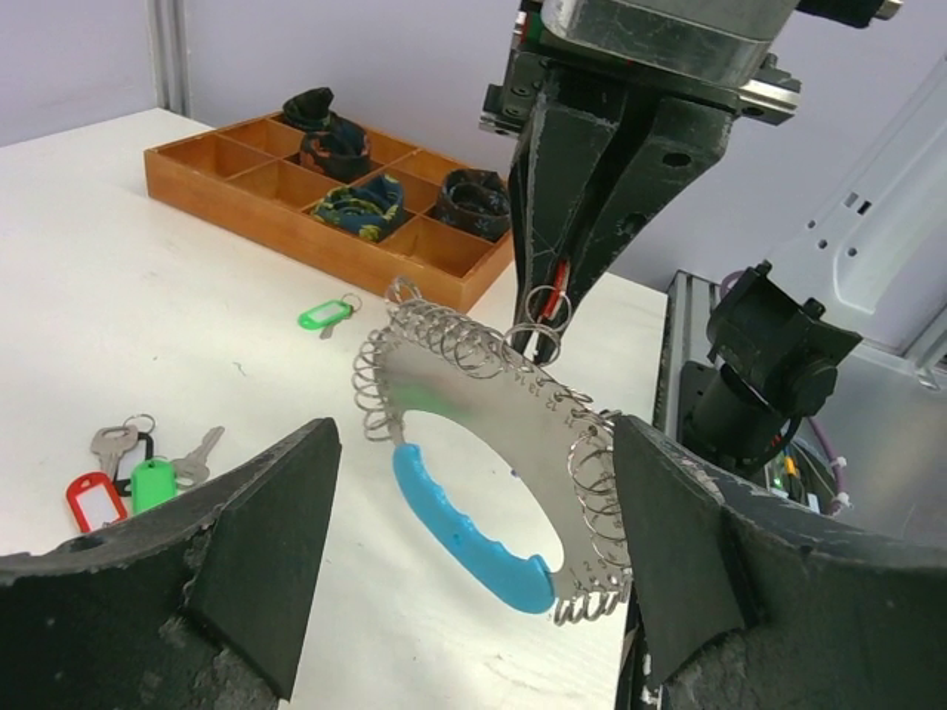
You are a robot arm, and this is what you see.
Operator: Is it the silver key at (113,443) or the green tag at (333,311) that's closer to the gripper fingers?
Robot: the silver key
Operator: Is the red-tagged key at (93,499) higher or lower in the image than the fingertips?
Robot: lower
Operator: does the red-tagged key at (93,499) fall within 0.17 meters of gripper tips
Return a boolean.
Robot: false
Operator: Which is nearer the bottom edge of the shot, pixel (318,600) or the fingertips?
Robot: pixel (318,600)
